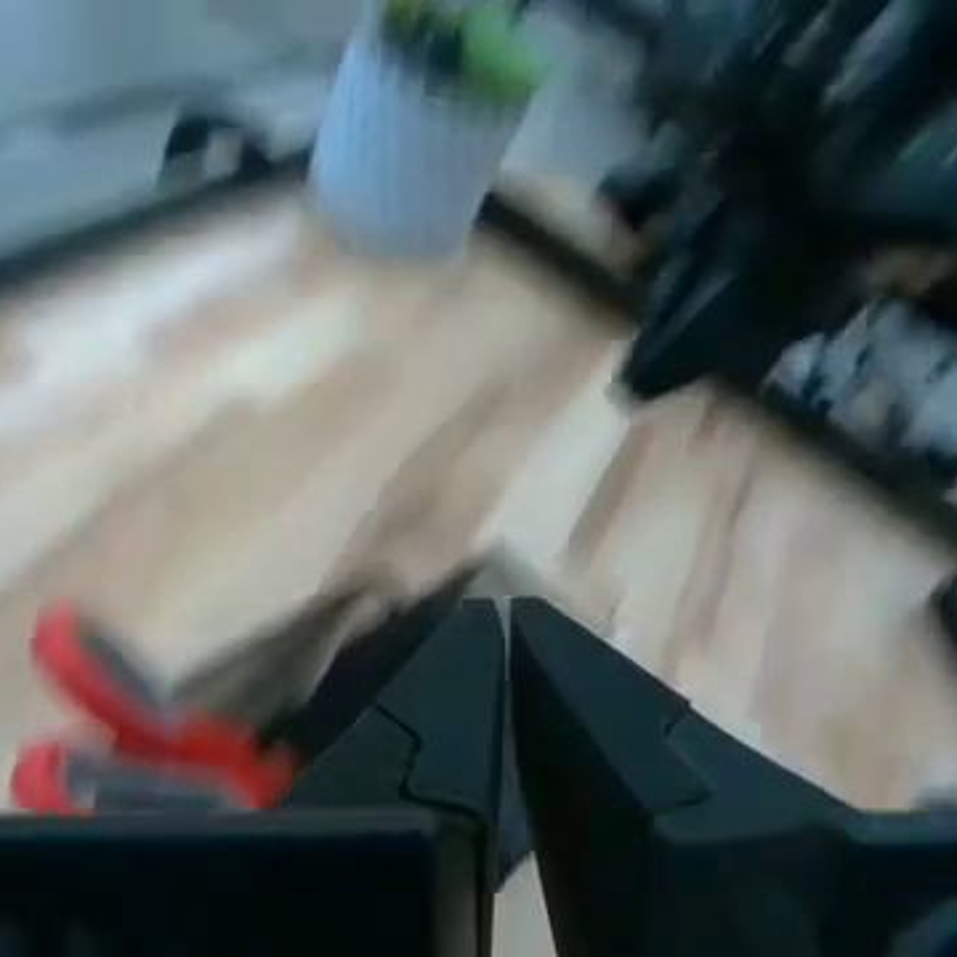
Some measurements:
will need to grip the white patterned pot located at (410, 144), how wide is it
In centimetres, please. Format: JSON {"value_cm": 13}
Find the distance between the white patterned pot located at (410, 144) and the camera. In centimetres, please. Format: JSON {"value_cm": 58}
